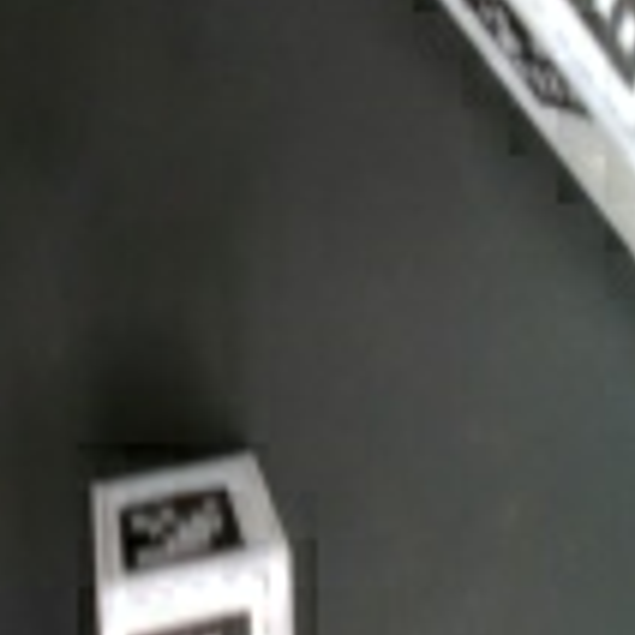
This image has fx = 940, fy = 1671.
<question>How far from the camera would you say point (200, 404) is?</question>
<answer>6.8 in</answer>
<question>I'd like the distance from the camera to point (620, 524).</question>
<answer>7.7 in</answer>
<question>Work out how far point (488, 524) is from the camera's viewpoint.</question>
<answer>7.4 in</answer>
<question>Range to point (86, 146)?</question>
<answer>6.3 in</answer>
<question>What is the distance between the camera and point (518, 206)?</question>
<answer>7.2 in</answer>
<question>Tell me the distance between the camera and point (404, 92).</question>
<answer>6.9 in</answer>
